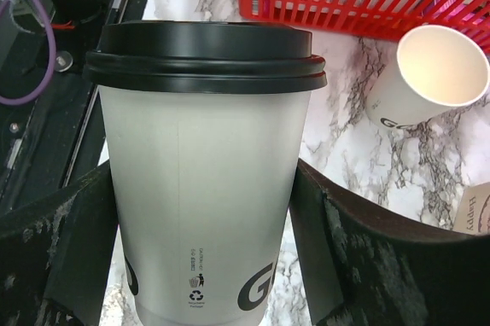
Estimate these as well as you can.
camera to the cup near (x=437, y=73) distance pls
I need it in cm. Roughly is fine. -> I'd say 36 centimeters.
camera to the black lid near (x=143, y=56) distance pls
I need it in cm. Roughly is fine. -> I'd say 9 centimeters.
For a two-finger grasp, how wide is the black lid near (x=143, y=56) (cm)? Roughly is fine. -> The black lid near (x=143, y=56): about 2 centimeters.
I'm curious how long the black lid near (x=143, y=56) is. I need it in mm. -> Looks like 75 millimeters.
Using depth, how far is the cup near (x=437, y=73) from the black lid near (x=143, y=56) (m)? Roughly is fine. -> Approximately 0.38 meters.
